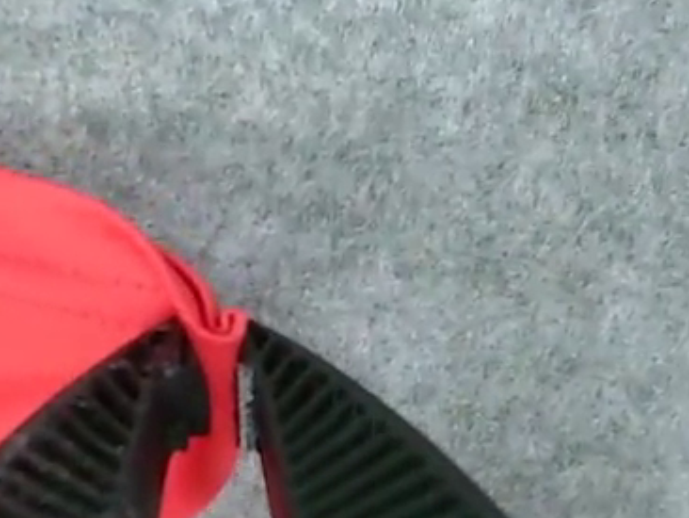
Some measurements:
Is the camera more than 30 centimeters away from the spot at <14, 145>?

no

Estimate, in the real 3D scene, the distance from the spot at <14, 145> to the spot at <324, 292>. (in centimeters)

Looks like 6.0 centimeters.

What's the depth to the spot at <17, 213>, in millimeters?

It's roughly 131 millimeters from the lens.

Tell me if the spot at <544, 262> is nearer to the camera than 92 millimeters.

no

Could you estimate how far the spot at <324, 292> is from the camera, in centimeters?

It's about 15.7 centimeters away.

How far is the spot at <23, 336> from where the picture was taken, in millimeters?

136 millimeters or so.

